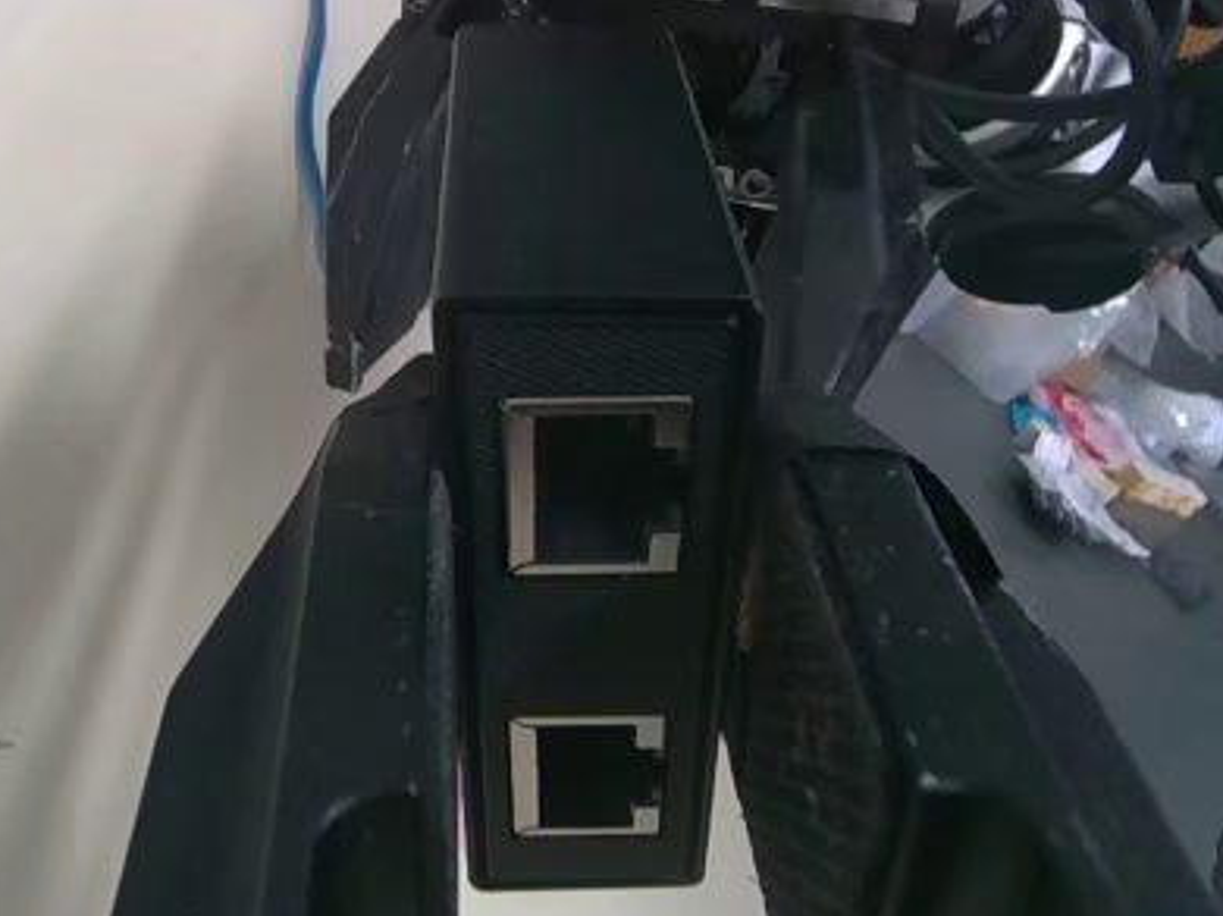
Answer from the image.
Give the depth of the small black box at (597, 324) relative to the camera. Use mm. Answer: 76 mm.
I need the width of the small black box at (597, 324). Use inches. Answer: 0.8 in.
